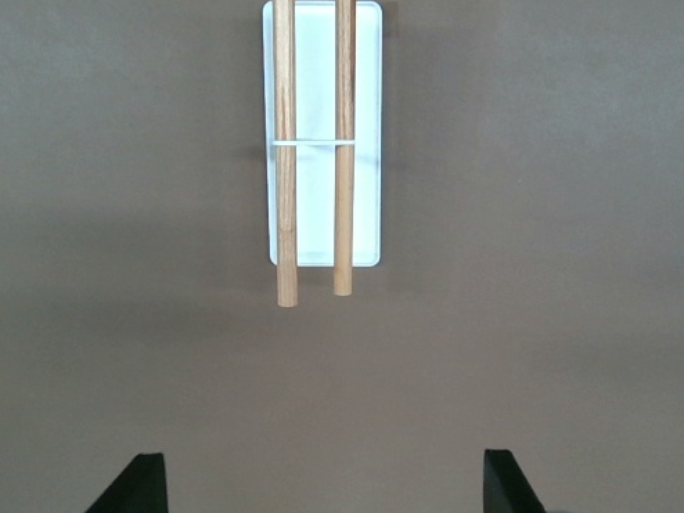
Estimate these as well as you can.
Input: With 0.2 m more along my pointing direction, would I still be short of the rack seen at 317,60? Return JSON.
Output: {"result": true}
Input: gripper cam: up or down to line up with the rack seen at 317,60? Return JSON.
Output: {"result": "up"}
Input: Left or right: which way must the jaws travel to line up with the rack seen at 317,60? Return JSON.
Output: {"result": "left"}
